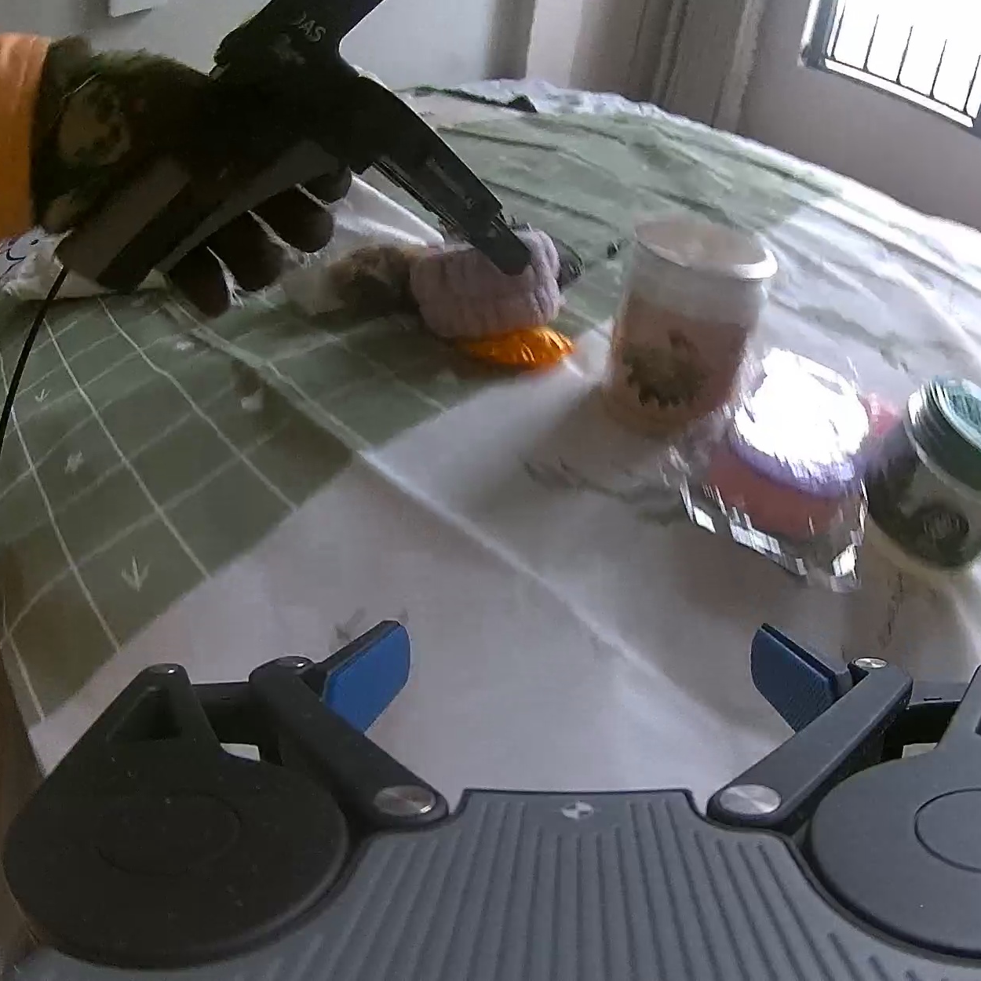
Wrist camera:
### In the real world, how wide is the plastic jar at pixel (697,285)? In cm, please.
6.6 centimetres

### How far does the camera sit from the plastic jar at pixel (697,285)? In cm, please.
24.9 centimetres

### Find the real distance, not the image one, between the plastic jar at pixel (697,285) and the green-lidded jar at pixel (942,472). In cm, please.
14.2 centimetres

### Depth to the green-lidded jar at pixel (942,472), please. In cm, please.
23.1 centimetres

